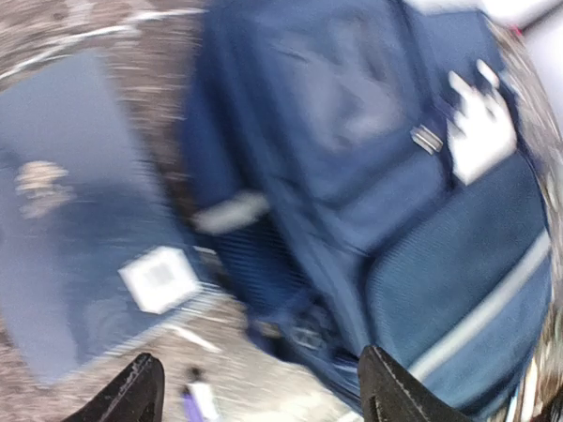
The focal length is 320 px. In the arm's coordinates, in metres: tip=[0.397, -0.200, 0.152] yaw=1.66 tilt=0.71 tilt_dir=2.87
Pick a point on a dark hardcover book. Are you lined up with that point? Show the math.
Dark hardcover book: at (75, 225)
Where the gripper would land, going straight down: (206, 316)
Error right in the picture ≈ -0.092 m
Error up in the picture ≈ 0.059 m
Picture right, in the arm's axes = (cos(yaw), sin(yaw)) = (cos(1.66), sin(1.66)) = (-0.089, 0.996)
Picture up, in the arm's axes = (-sin(yaw), cos(yaw)) = (-0.996, -0.089)
Move = error right × picture right + error up × picture up = -0.092 × (-0.089, 0.996) + 0.059 × (-0.996, -0.089) = (-0.051, -0.097) m
Target = tip + move = (0.397, -0.200) + (-0.051, -0.097) = (0.346, -0.297) m
Length of the move = √((-0.051)² + (-0.097)²) = 0.110 m
Lined up (within 0.02 m)? 0.110 ≥ 0.02, so no
